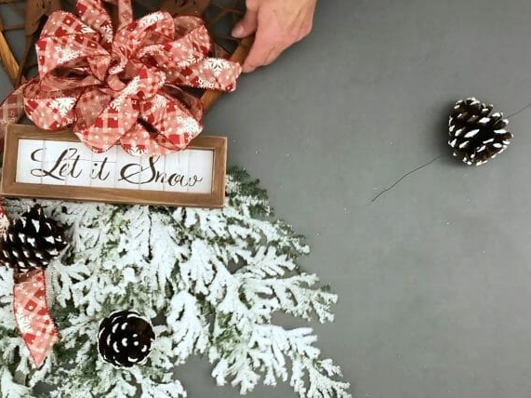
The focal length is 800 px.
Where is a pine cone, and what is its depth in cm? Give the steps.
Pixel: (32, 242)
Edge pixels: (3, 263), (55, 222)
Span in pixels = sqrt((55 - 3)^2 + (263 - 222)^2) = 66 px
Actual span: about 7.8 cm
Distance from the camera = focal length * actual span / span in pixels = 800 * 7.8 / 66 = 94.5 cm
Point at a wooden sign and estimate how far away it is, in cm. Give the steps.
Pixel: (111, 171)
Edge pixels: (5, 164), (224, 179)
Span in pixels = sqrt((224 - 5)^2 + (179 - 164)^2) = 220 px
Actual span: about 26.4 cm
Distance from the camera = focal length * actual span / span in pixels = 800 * 26.4 / 220 = 96.0 cm
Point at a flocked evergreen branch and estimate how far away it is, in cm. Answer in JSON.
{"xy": [164, 285], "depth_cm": 100.7}
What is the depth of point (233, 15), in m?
1.034
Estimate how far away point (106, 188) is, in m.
0.957
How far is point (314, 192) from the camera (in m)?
1.060
